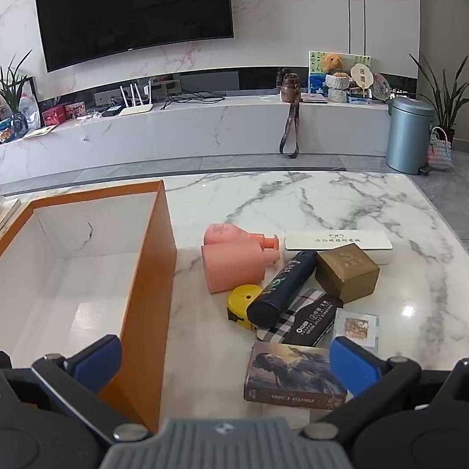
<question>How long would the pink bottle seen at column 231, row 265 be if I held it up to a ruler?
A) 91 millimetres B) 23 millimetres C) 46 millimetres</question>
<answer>A) 91 millimetres</answer>
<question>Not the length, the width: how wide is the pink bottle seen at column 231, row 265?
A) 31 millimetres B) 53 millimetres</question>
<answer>B) 53 millimetres</answer>
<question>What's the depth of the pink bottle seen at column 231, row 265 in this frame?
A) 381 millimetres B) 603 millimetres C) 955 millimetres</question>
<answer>A) 381 millimetres</answer>
